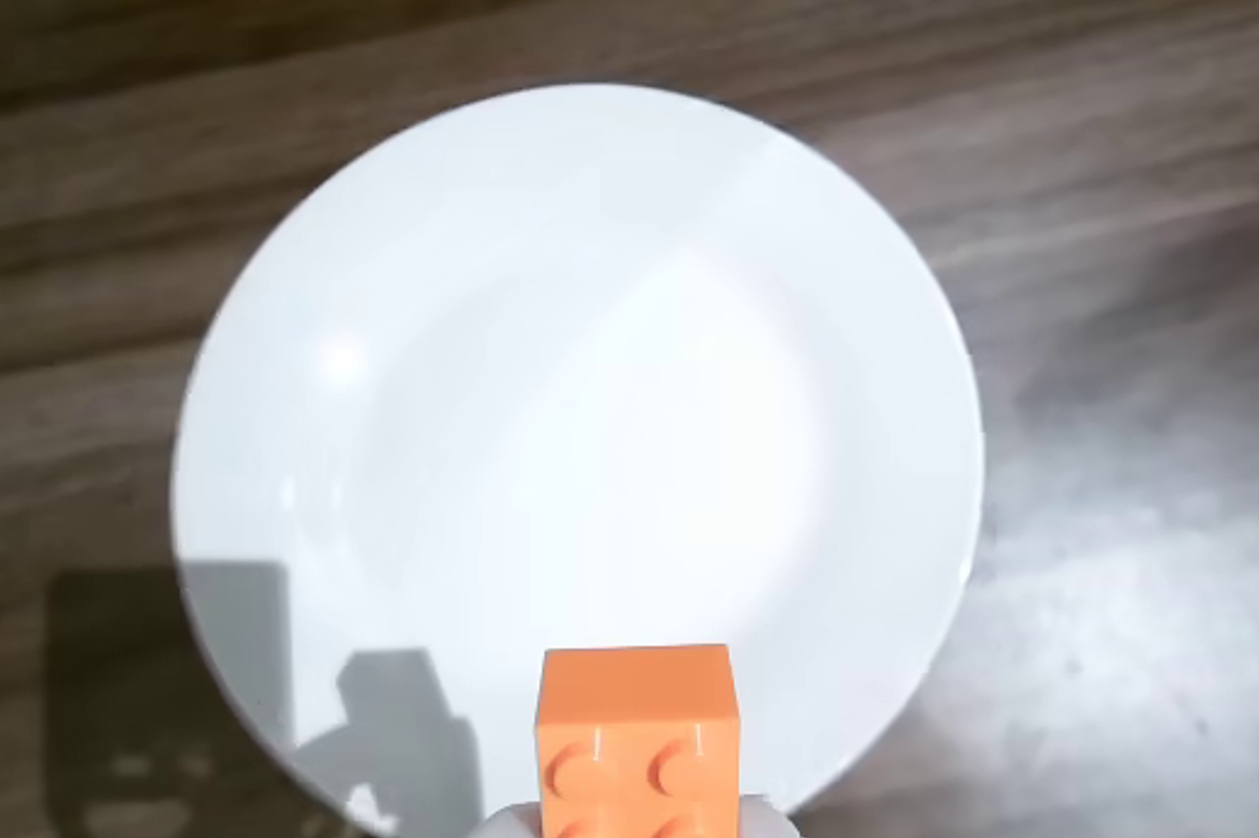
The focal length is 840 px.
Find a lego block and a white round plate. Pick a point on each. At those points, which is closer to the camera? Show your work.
Lego block: pixel (635, 814), depth: about 8.5 cm
White round plate: pixel (579, 436), depth: about 19.8 cm
Comparison: 8.5 < 19.8
Closer: lego block
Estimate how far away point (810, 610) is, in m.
0.182
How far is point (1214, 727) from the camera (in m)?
0.178
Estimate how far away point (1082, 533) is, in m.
0.189
